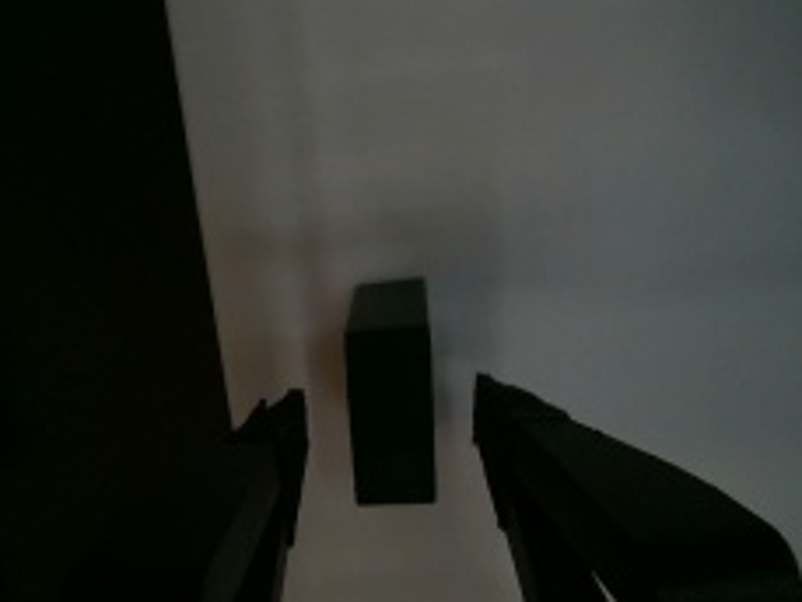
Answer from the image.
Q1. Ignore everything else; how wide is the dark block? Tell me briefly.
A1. The span of the dark block from edge to edge is 2.1cm.

